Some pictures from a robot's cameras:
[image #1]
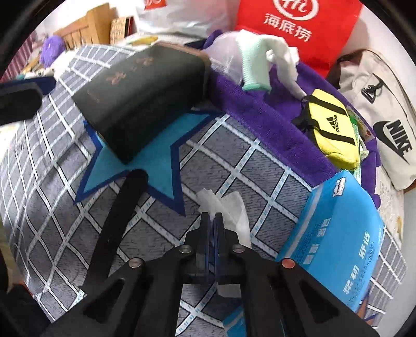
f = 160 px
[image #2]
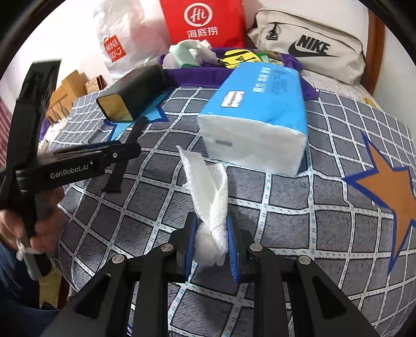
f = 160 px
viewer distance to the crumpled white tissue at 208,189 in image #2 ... 4.9 in.
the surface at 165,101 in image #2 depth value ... 9.9 in.
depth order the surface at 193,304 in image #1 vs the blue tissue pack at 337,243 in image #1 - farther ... The surface at 193,304 in image #1.
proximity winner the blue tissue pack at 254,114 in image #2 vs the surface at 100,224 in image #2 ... The blue tissue pack at 254,114 in image #2.
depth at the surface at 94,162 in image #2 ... 4.0 in.
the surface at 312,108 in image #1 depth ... 5.8 in.
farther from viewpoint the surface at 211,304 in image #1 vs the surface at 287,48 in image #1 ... The surface at 287,48 in image #1.
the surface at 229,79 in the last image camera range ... 6.1 in.
